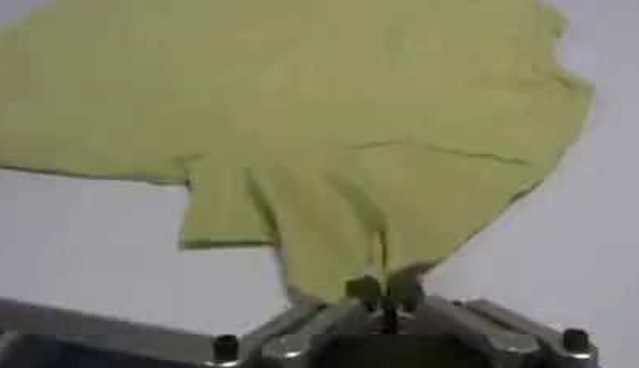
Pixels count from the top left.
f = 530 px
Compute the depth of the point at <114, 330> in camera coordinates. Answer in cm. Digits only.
24.0
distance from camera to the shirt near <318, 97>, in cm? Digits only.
38.1
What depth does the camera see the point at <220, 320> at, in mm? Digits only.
229
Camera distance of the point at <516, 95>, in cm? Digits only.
36.2
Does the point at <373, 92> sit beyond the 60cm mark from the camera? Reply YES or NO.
NO
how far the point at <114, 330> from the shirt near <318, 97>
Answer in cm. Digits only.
20.8
